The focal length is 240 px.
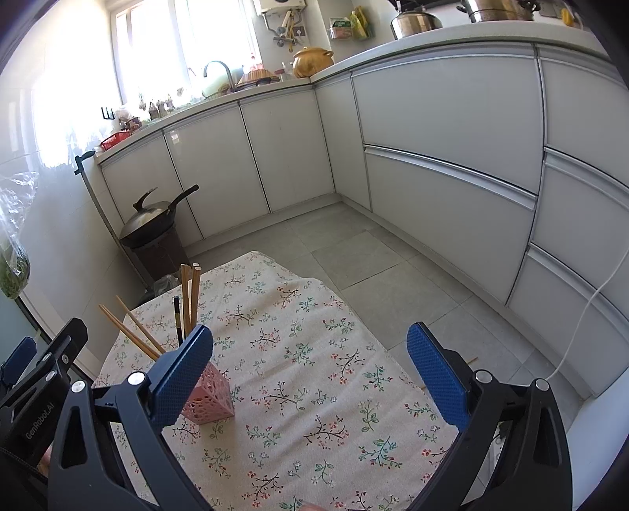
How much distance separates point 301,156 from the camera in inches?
48.32

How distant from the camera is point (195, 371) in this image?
8.1 cm

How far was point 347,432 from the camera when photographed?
24.8 cm

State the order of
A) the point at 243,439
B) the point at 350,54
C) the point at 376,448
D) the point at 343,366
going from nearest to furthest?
the point at 376,448
the point at 243,439
the point at 343,366
the point at 350,54

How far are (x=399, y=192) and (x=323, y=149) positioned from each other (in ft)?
2.004

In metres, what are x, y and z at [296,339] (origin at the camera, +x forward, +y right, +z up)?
(0.387, -0.023, -0.132)

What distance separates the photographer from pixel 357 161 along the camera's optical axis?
3.329 feet

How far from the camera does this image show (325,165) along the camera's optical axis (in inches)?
51.21

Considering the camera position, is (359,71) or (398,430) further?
(359,71)

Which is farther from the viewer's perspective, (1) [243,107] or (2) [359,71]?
(1) [243,107]

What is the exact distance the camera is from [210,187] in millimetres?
1134

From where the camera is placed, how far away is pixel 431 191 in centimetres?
66.3

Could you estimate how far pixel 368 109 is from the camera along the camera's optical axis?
763mm

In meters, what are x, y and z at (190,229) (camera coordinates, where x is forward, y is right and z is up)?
(1.203, -0.653, 0.166)

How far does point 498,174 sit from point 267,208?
1.140 metres

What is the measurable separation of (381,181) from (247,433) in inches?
36.57

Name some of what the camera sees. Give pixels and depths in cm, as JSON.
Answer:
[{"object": "basket", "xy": [212, 401], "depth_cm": 26.1}]

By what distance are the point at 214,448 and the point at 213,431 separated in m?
0.029
